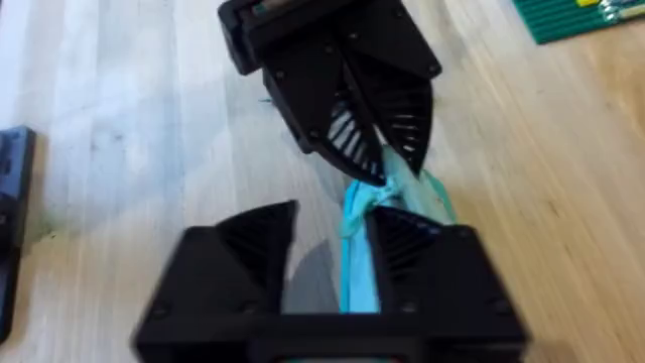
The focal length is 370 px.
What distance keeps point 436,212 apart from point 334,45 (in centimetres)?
10.9

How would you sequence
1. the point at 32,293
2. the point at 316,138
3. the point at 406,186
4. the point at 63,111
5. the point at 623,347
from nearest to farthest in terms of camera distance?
the point at 316,138 < the point at 406,186 < the point at 623,347 < the point at 32,293 < the point at 63,111

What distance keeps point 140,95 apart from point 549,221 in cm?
38.1

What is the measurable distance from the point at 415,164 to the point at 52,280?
0.310 meters

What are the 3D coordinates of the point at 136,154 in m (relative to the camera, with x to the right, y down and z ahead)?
(-0.177, -0.020, 0.343)

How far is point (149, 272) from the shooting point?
0.299m

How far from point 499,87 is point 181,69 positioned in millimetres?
303

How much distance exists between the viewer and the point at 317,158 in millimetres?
315

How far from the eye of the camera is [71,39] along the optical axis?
0.414 m

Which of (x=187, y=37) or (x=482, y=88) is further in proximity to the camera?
(x=187, y=37)

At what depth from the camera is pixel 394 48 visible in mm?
200

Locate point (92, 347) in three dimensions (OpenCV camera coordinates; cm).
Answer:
(-18.0, 13.2, 28.2)

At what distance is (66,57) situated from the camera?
1.324 ft

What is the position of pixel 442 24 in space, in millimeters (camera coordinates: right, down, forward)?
(110, -144, 351)

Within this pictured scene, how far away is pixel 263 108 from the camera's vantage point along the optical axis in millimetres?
343

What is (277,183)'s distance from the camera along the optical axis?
0.312 metres

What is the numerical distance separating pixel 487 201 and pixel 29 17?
0.542 m

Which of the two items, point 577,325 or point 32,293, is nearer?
point 577,325

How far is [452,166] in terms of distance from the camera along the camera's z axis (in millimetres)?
296

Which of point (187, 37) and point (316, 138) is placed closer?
point (316, 138)

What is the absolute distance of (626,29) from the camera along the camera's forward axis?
322 mm

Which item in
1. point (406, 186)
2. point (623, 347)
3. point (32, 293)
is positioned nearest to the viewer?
point (406, 186)

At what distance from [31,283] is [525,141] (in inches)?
16.70
